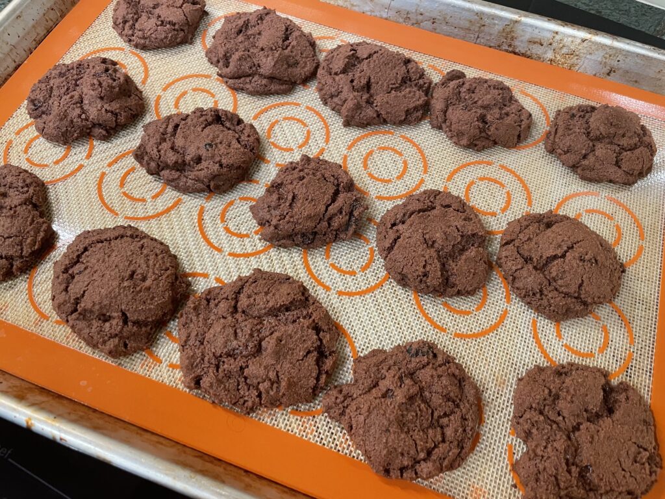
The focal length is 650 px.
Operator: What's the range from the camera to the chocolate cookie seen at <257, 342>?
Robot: Around 30.2cm.
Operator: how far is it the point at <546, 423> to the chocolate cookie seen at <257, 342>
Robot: Around 13.6cm.
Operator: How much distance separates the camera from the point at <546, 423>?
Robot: Around 28.9cm.
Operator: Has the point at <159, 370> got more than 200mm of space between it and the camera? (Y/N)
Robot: Y.
